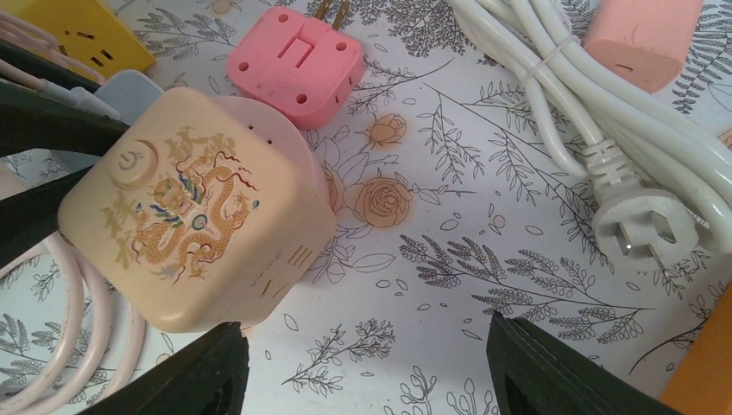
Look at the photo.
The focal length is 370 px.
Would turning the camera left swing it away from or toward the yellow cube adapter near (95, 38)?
Toward.
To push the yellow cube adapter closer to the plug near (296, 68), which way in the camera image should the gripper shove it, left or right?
Right.
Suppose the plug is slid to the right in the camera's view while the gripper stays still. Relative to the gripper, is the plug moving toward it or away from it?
Toward it.
